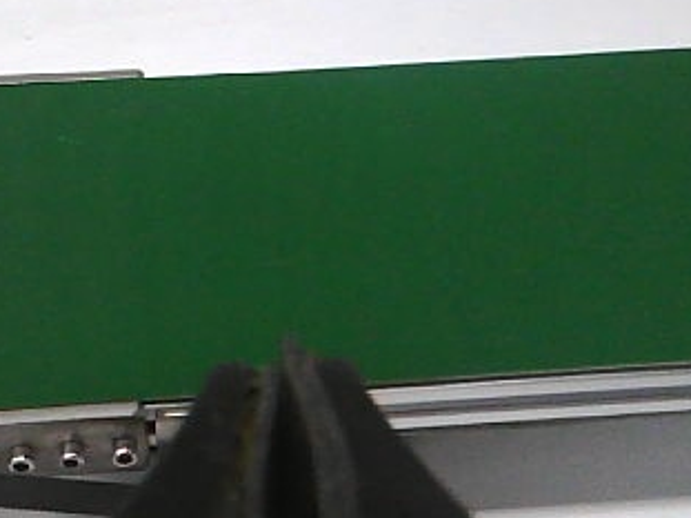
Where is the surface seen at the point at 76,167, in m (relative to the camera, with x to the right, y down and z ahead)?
(-0.094, -0.032, 0.374)

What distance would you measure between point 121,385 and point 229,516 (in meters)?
0.235

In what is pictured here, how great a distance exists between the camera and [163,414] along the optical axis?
309 millimetres

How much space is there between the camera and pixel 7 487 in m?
0.296

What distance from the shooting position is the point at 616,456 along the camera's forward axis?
0.388m

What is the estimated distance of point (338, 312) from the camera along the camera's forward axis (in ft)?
1.100

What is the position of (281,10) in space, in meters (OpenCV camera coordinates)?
(-0.033, -0.130, 0.561)

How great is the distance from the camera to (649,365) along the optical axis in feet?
1.081

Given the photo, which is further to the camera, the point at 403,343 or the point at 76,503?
the point at 403,343

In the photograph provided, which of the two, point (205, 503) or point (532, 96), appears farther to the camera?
point (532, 96)

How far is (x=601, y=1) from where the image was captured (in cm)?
57.7

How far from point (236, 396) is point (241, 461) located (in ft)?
0.049

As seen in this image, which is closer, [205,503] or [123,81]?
[205,503]

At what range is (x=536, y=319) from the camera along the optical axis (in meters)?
0.337

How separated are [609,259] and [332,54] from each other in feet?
0.741

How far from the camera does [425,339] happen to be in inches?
12.98

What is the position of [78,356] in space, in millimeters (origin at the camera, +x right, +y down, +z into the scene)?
(-78, 29, 318)

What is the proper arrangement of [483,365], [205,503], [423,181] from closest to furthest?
[205,503] → [483,365] → [423,181]

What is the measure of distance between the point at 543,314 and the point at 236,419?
24.5 cm

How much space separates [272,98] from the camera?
40.3 centimetres

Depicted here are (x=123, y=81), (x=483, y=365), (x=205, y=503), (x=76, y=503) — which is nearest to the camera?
(x=205, y=503)

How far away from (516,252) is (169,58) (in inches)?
9.53

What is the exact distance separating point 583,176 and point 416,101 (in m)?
0.067
